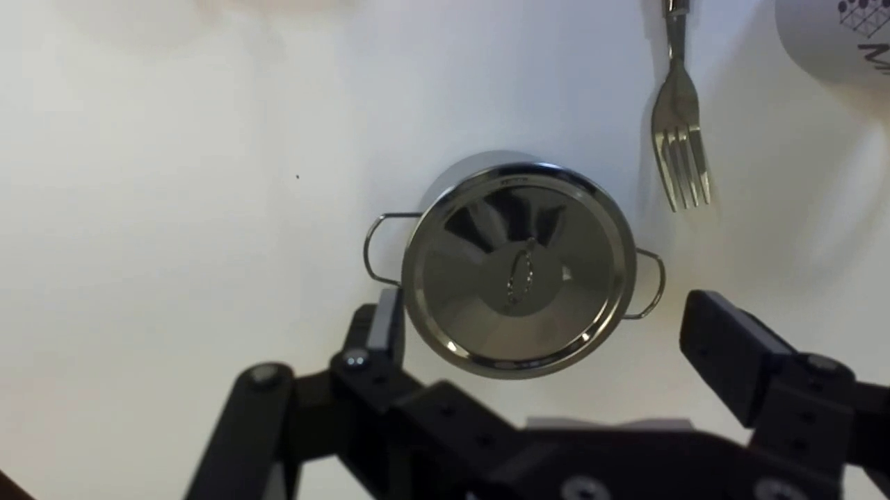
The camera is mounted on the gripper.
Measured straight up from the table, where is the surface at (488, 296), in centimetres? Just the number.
6.3
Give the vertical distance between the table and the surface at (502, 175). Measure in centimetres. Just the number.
6.4
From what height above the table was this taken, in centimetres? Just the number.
26.6
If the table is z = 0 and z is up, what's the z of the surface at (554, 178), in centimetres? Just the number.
6.5
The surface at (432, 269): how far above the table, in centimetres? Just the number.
6.5
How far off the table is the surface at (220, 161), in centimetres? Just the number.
0.0
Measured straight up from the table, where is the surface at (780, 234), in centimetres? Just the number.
0.0
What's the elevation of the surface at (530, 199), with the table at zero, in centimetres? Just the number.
6.5
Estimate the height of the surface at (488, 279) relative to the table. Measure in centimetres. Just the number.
6.3
